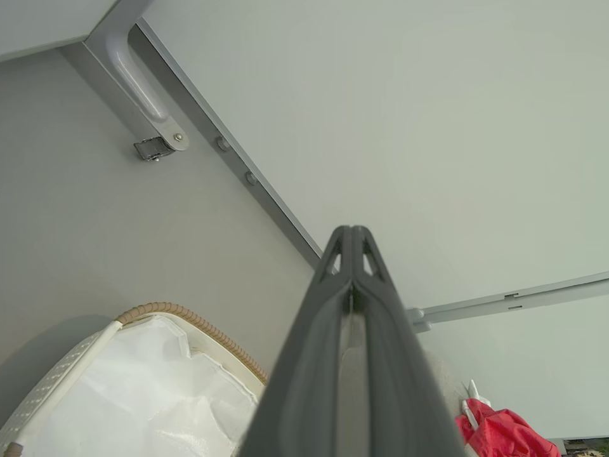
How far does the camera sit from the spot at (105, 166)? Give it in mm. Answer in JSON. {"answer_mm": 525}
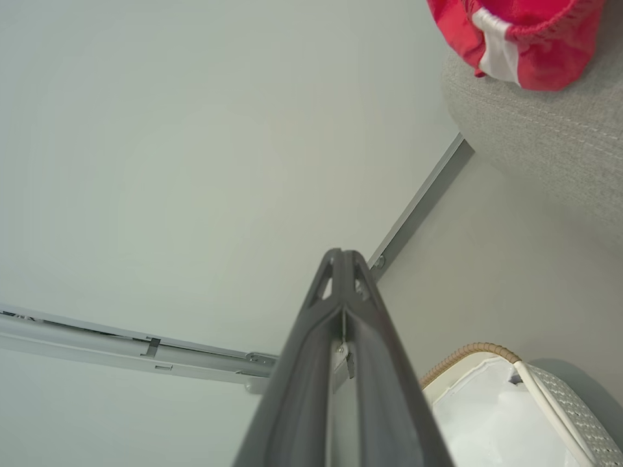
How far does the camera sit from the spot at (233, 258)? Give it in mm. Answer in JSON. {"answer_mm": 746}
